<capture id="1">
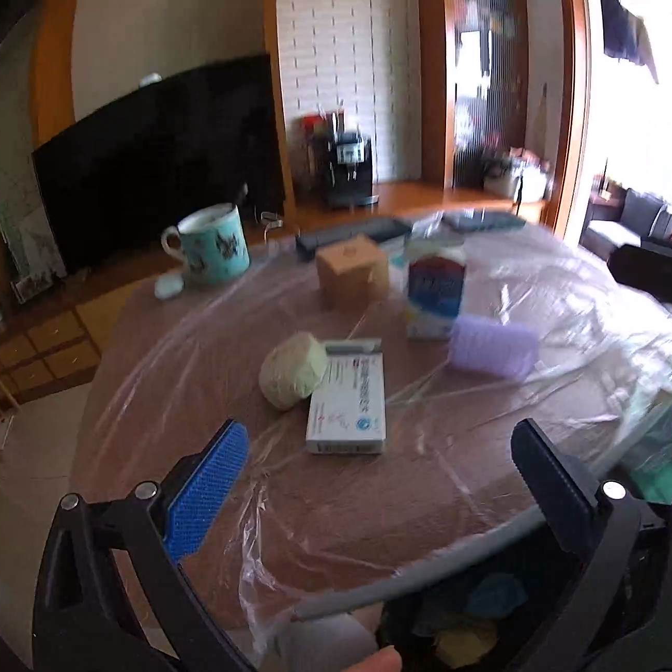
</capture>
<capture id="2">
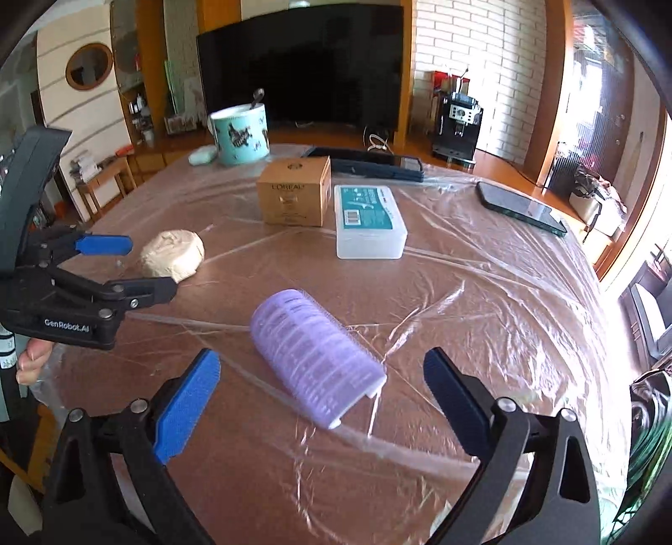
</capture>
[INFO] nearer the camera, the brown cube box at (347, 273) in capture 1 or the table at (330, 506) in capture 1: The table
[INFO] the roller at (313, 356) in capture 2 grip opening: 4.3 centimeters
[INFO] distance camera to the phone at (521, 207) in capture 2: 25.6 centimeters
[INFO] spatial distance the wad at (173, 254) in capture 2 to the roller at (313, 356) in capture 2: 14.0 centimeters
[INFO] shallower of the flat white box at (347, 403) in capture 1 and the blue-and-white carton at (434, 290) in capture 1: The flat white box
